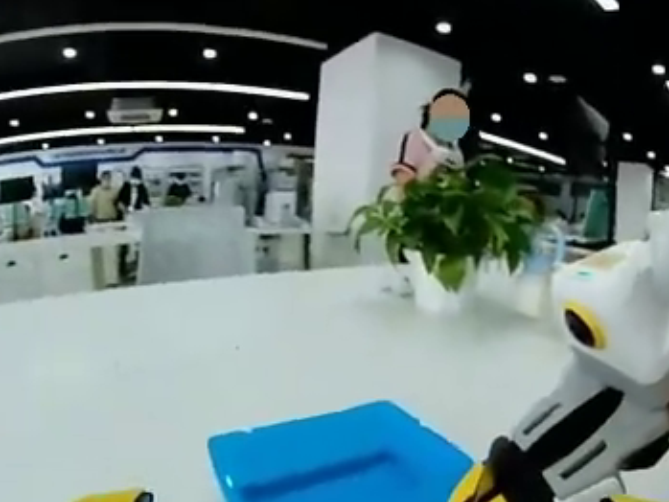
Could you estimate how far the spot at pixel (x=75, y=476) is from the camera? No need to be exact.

0.27 m

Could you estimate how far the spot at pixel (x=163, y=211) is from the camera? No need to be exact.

1.65 m

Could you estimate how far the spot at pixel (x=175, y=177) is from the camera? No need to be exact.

4.83 m

